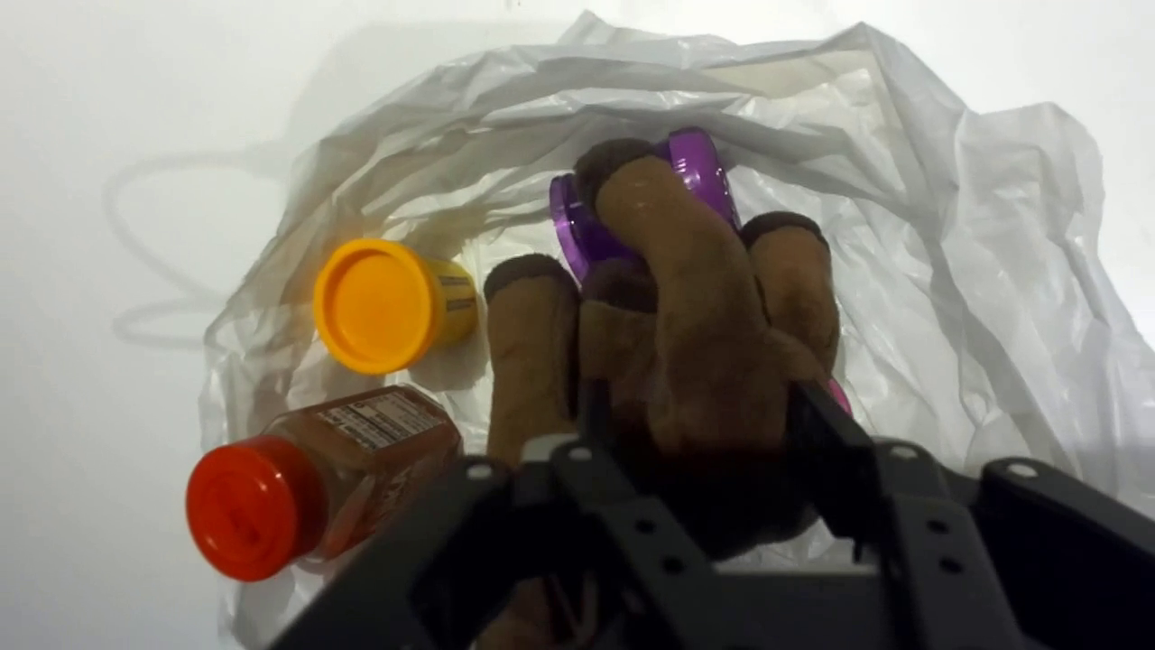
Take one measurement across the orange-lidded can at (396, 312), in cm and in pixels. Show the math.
Real size ≈ 4.7 cm
Edges: (396, 241), (396, 371)
Size in pixels = 371 − 241 = 130 px
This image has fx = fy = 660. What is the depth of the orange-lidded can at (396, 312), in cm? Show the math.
Depth = focal length × real size ÷ size in pixels = 660 × 4.7 ÷ 130 = 23.9 cm
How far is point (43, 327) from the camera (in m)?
0.377
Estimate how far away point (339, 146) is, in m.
0.220
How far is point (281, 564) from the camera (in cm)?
20.1
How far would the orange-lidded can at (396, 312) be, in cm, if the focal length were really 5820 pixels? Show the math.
Depth = focal length × real size ÷ size in pixels = 5820 × 4.7 ÷ 130 = 210.4 cm
